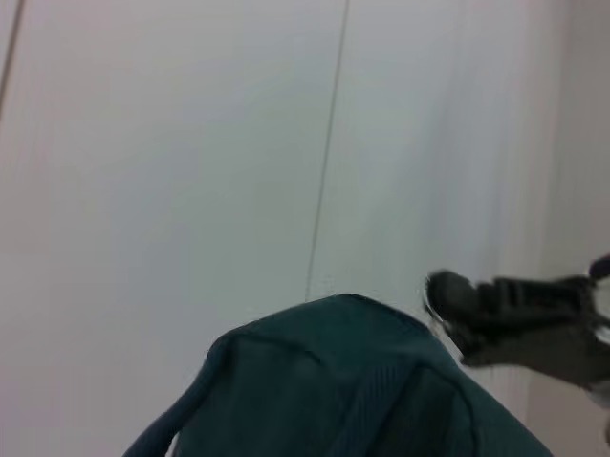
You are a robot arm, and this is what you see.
### Work out which of the spot at pixel (169, 205) and the spot at pixel (481, 228) is closer to the camera.
The spot at pixel (169, 205)

### Which is farther away in this picture, the spot at pixel (333, 95) or the spot at pixel (514, 248)?
The spot at pixel (514, 248)

### How far does the spot at pixel (540, 381) lie from the point of view of this shot? Roughly is fine. Don't use digits.
One hundred forty-three centimetres

### How far into the scene is the spot at pixel (431, 26), counting from the camera? Roughly is fine. Don't use digits.
Eighty-six centimetres

### Give me the range from the camera to the spot at pixel (198, 200). Roughly is fine. Don't use digits.
Fifty-one centimetres

